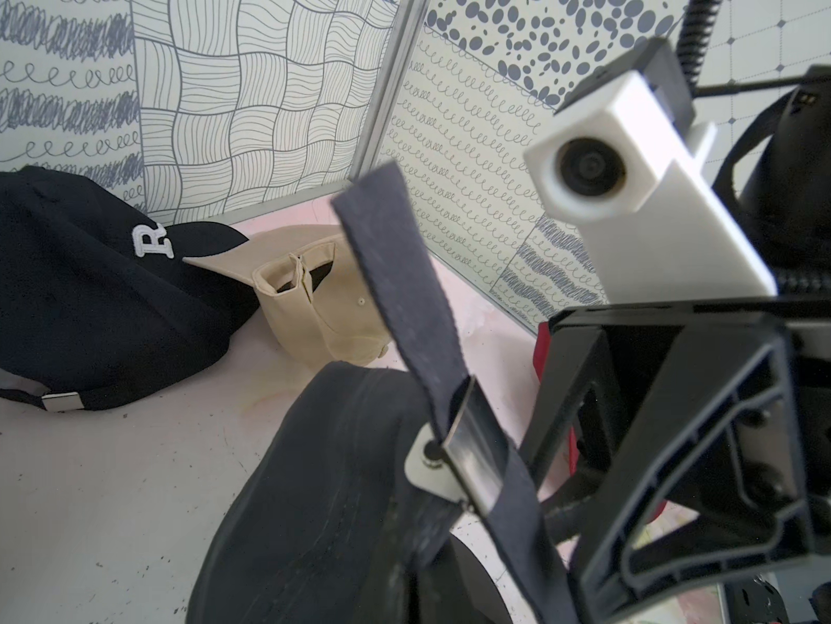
Horizontally, the metal buckle at x=471, y=440 is offset from the gripper to the right.
Lining my fingers up with the beige cap at x=309, y=293 takes a sideways move of 8.0 cm left.
Measured along the approach axis, the fingertips are short of the beige cap at x=309, y=293 by 18.5 cm.
